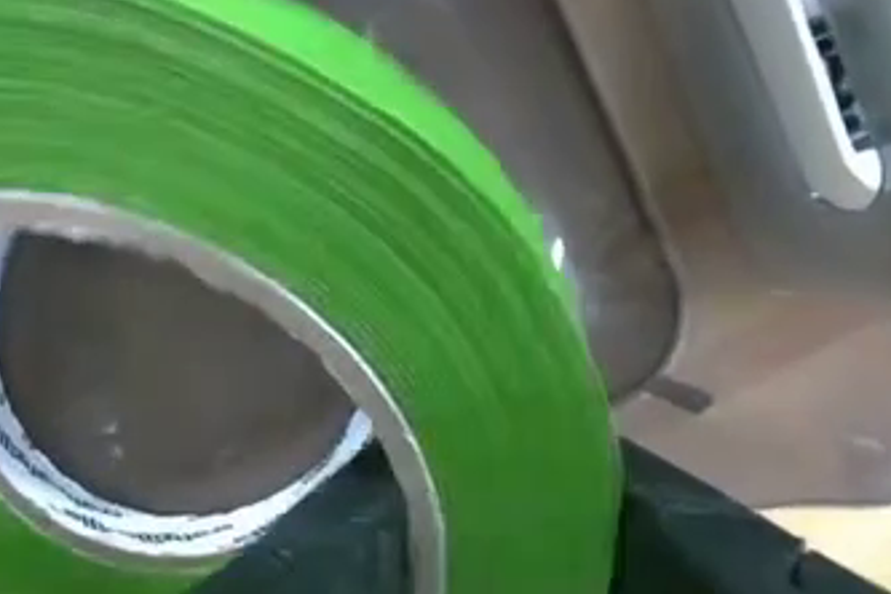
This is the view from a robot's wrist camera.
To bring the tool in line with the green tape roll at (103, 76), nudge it left.
